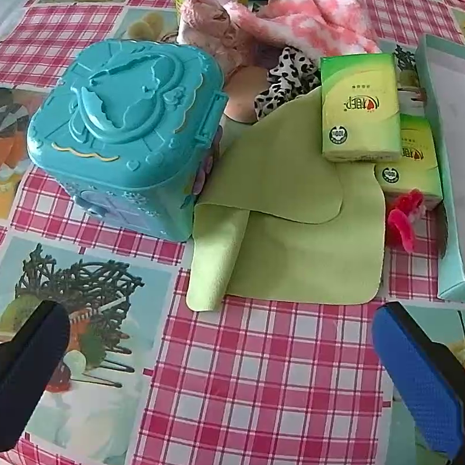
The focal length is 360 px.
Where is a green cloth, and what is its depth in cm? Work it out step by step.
Pixel: (289, 224)
Edge pixels: (279, 108), (288, 300)
Apparent span = sqrt((288 - 279)**2 + (300 - 108)**2) = 192 px
Real span ~ 10.7 cm
Distance from the camera = focal length * real span / apparent span = 360 * 10.7 / 192 = 20.1 cm
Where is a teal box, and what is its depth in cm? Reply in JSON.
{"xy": [124, 131], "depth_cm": 13.5}
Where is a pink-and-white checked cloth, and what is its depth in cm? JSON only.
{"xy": [250, 402], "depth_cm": 15.9}
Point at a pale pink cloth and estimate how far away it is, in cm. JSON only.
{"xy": [315, 16], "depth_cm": 22.9}
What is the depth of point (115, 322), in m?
0.183
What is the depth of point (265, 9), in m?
0.254
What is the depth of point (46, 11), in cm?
32.3
